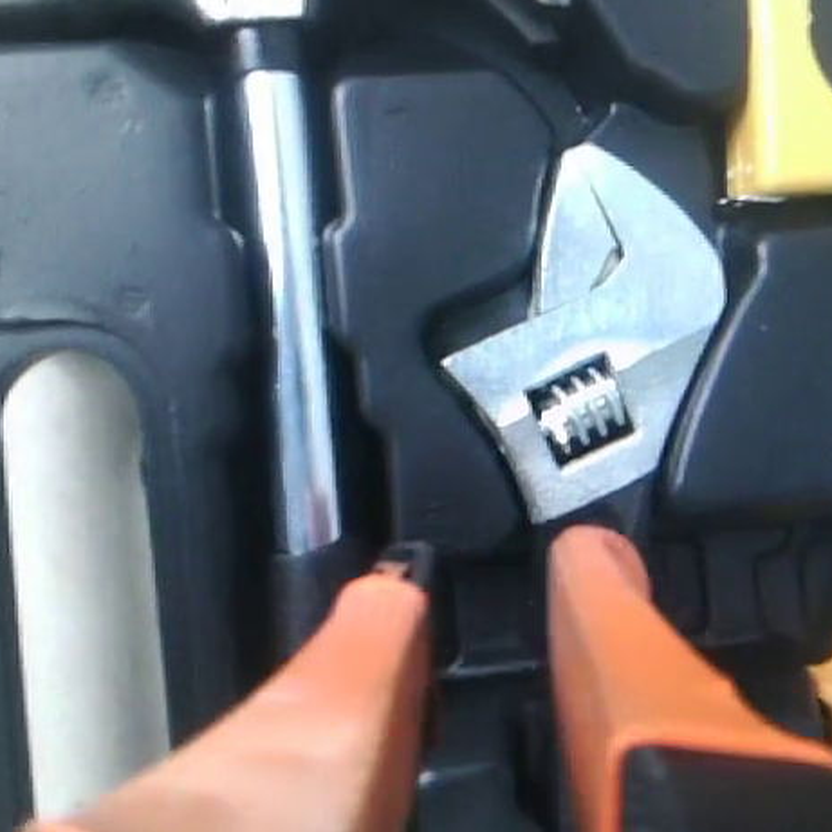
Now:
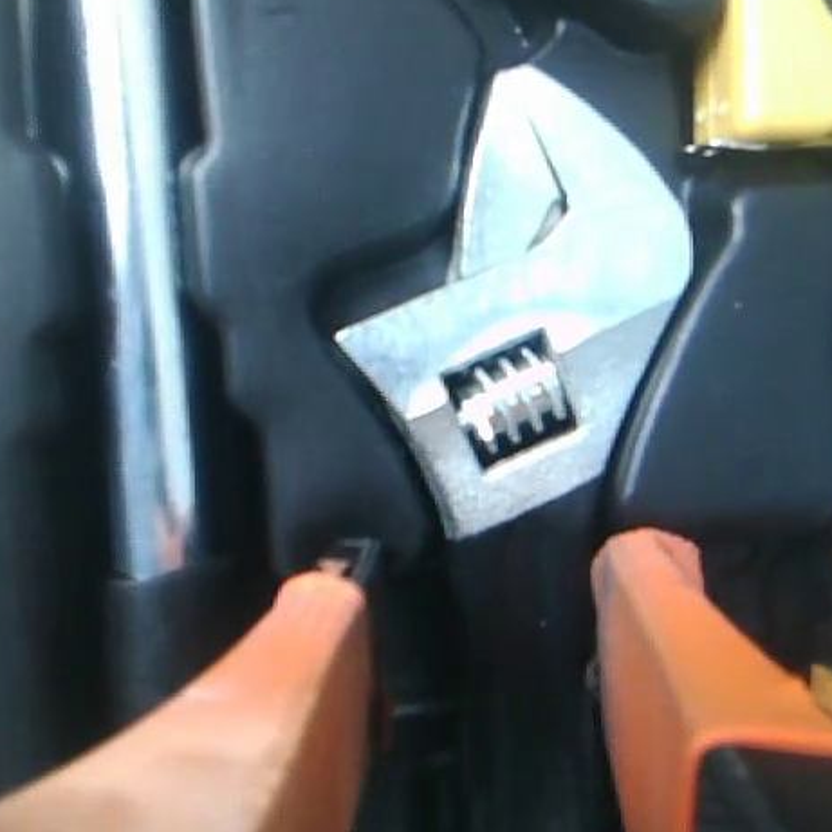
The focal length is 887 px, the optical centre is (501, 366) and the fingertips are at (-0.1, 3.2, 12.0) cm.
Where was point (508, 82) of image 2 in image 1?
[573, 157]
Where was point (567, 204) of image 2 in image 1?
[622, 252]
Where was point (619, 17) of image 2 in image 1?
[661, 99]
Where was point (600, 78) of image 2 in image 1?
[646, 148]
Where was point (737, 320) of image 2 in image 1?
[764, 340]
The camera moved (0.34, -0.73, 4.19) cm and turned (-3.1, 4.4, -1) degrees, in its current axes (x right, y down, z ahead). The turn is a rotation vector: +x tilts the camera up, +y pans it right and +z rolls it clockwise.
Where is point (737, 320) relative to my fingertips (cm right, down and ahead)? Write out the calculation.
Same point in image 1: (764, 340)
Lens distortion: small
With the camera's turn undone = (764, 340) rotated by (3.1, -4.4, 1) degrees = (693, 297)
Disparity in x = 693 - 737 = -44 px
Pixels from centre = 693 - 501 = 192 px
Depth = (focal length * move right - pixels from centre * move ahead) / disparity = (887 * 0.34 - 192 * 4.19) / (-44) = (301.58 - 804.48) / (-44) = -502.9 / (-44) = 11.4 cm
Right of the camera = (x - centre x) * depth / focal length = (737 - 501) * 11.4 / 887 = 3.0 cm
Down from the camera = (y - centre y) * depth / focal length = (320 - 366) * 11.4 / 887 = -0.6 cm
Offset = (right, down, depth) - fingertips = (3.0, -0.6, 11.4) - (-0.1, 3.2, 12.0) = (3.1, -3.8, -0.6) cm
Between the fingers? no
